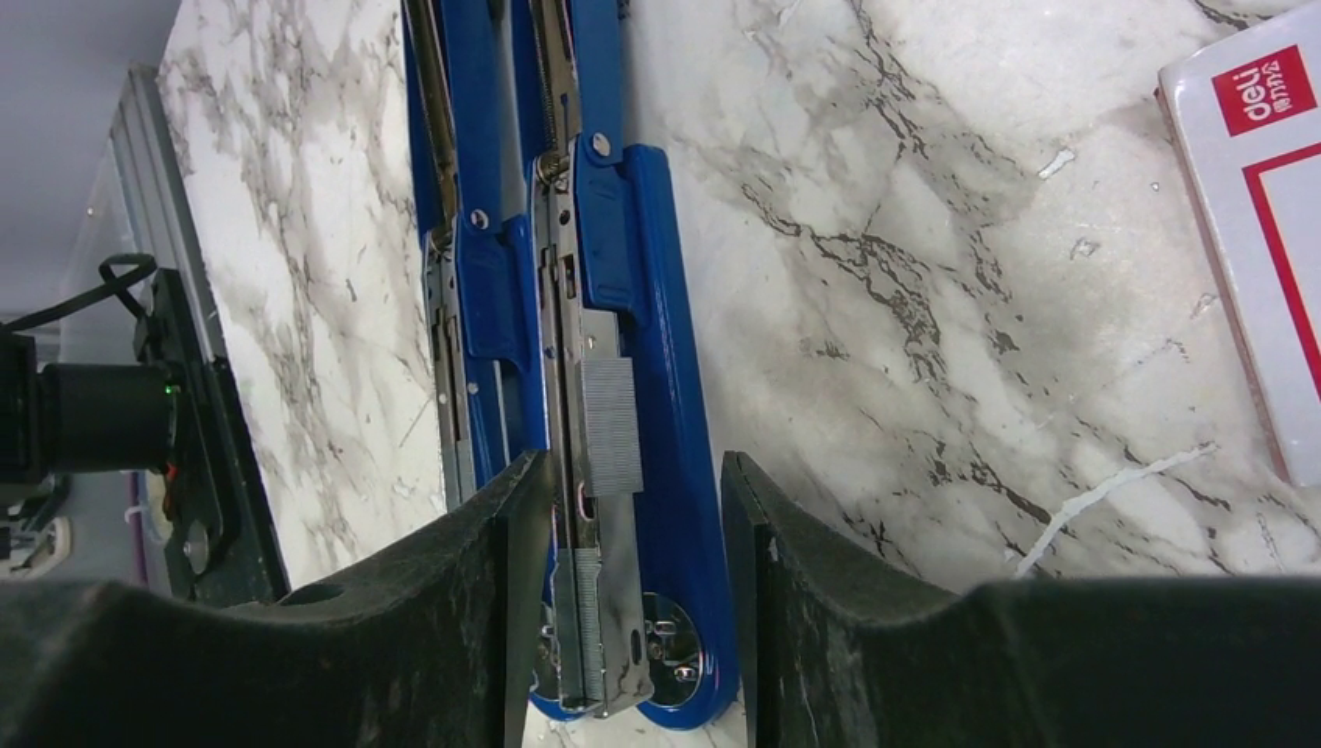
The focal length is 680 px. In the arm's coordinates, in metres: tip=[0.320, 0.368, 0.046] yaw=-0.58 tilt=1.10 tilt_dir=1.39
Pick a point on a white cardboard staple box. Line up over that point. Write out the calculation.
White cardboard staple box: pixel (1240, 89)
Where the gripper would land: (700, 460)
Error right in the picture ≈ 0.106 m
Error up in the picture ≈ 0.057 m
Picture right, in the arm's axes = (cos(yaw), sin(yaw)) = (cos(-0.58), sin(-0.58)) = (0.836, -0.548)
Picture up, in the arm's axes = (-sin(yaw), cos(yaw)) = (0.548, 0.836)
Move = error right × picture right + error up × picture up = 0.106 × (0.836, -0.548) + 0.057 × (0.548, 0.836) = (0.120, -0.010) m
Goal = tip + move = (0.320, 0.368) + (0.120, -0.010) = (0.440, 0.358) m
Length of the move = √(0.120² + (-0.010)²) = 0.120 m
Lined up already (within 0.02 m)? 0.120 ≥ 0.02, so no
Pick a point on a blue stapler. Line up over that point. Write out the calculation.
Blue stapler: pixel (556, 292)
Where the gripper would land: (700, 460)
Error right in the picture ≈ -0.029 m
Error up in the picture ≈ 0.043 m
Picture right, in the arm's axes = (cos(yaw), sin(yaw)) = (cos(-0.58), sin(-0.58)) = (0.836, -0.548)
Picture up, in the arm's axes = (-sin(yaw), cos(yaw)) = (0.548, 0.836)
Move = error right × picture right + error up × picture up = -0.029 × (0.836, -0.548) + 0.043 × (0.548, 0.836) = (-0.001, 0.052) m
Goal = tip + move = (0.320, 0.368) + (-0.001, 0.052) = (0.319, 0.420) m
Length of the move = √((-0.001)² + 0.052²) = 0.052 m
Lined up already (within 0.02 m)? 0.052 ≥ 0.02, so no
